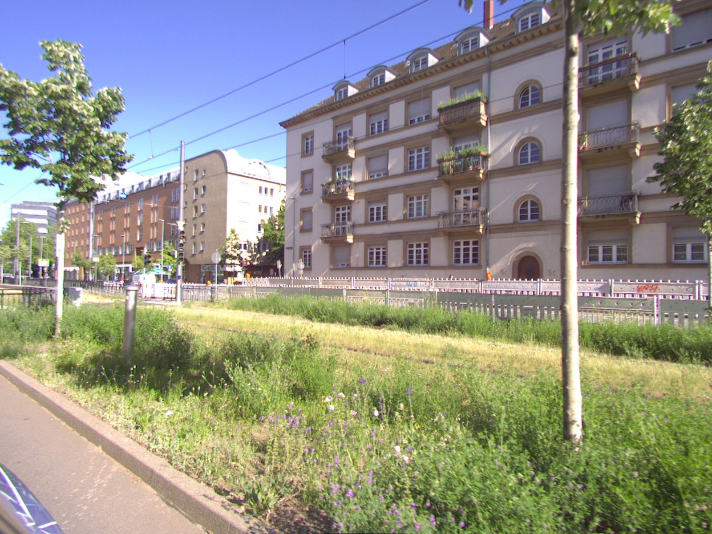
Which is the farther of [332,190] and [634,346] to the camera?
[332,190]

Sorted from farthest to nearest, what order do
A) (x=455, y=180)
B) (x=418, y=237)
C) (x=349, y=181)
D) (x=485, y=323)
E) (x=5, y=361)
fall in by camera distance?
1. (x=349, y=181)
2. (x=418, y=237)
3. (x=455, y=180)
4. (x=485, y=323)
5. (x=5, y=361)

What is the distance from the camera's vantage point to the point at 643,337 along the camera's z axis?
30.1 feet

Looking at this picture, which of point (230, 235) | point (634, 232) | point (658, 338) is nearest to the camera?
point (658, 338)

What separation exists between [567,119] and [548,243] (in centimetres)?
2304

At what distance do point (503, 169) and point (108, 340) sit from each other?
73.4ft

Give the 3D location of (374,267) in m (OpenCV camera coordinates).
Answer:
(1.36, 0.02, 32.36)

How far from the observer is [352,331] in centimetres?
1253

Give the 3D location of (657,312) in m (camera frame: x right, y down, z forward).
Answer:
(7.57, 1.11, 11.05)

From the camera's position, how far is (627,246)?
838 inches

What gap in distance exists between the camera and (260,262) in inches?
2579

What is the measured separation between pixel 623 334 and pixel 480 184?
1794cm

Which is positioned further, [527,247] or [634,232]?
[527,247]

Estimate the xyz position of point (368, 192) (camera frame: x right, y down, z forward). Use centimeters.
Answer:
(93, -533, 3266)

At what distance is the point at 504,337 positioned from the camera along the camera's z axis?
1148cm

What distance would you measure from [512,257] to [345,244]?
13416mm

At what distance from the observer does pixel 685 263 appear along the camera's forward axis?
1943cm

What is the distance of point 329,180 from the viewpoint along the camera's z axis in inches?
1359

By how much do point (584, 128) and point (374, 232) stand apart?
98.1ft

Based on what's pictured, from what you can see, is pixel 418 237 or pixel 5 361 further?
pixel 418 237

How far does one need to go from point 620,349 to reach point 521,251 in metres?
15.7

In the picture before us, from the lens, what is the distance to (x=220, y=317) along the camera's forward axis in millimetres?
16980

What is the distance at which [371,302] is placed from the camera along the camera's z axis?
16.8m
